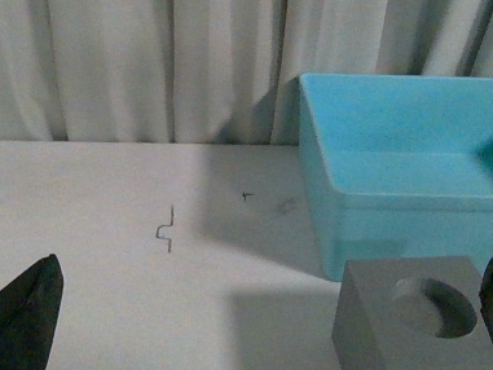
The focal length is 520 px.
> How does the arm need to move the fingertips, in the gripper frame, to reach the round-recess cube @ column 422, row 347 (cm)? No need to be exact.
11 cm to the right, 18 cm down, 13 cm forward
